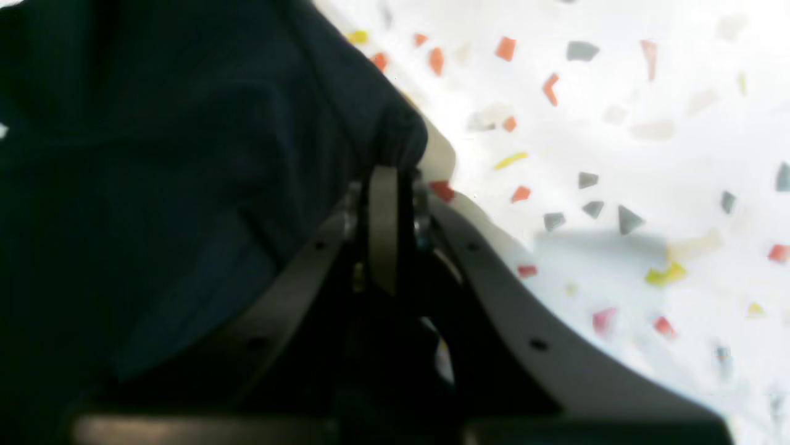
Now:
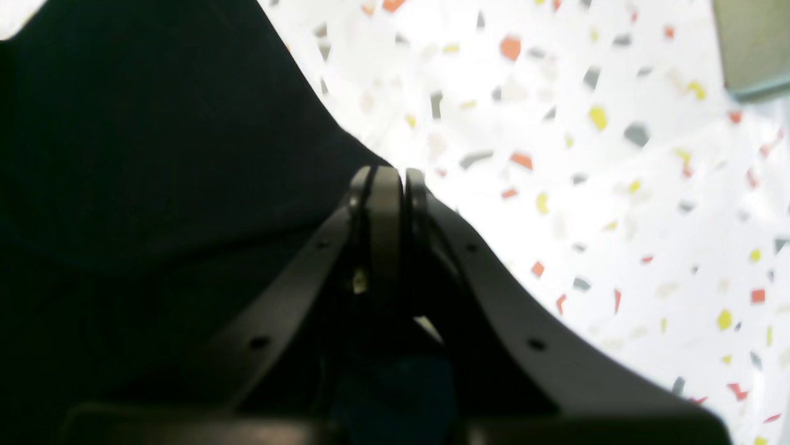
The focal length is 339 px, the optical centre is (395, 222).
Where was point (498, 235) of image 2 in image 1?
[442, 18]
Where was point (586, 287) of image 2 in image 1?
[588, 52]
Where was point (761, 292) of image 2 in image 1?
out of view
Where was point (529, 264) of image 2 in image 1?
[493, 44]
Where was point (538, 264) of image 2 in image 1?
[506, 40]
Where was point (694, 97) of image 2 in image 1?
out of view
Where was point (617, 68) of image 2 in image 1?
out of view
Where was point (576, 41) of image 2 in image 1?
out of view
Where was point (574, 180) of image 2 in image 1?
out of view
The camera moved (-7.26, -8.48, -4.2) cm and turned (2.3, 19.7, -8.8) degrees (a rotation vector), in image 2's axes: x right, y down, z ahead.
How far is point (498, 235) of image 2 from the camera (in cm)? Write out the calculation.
Match in image 1: (442, 18)
Lens distortion: small
Without the rotation = (442, 18) rotated by (-2.3, -19.7, 8.8) degrees = (354, 37)
Disparity in y = 37 − 235 = -198 px
Pixels from centre = 37 − 222 = -185 px
Depth = (focal length × move down − pixels from centre × move ahead) ÷ disparity = (339 × (-8.48) − (-185) × (-4.2)) ÷ (-198) = (-2874.72 − 777) ÷ (-198) = -3651.72 ÷ (-198) = 18.4 cm
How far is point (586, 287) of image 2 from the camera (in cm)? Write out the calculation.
Match in image 1: (588, 52)
Lens distortion: small
Without the rotation = (588, 52) rotated by (-2.3, -19.7, 8.8) degrees = (472, 107)
Disparity in y = 107 − 287 = -180 px
Pixels from centre = 107 − 222 = -115 px
Depth = (focal length × move down − pixels from centre × move ahead) ÷ disparity = (339 × (-8.48) − (-115) × (-4.2)) ÷ (-180) = (-2874.72 − 483) ÷ (-180) = -3357.72 ÷ (-180) = 18.7 cm
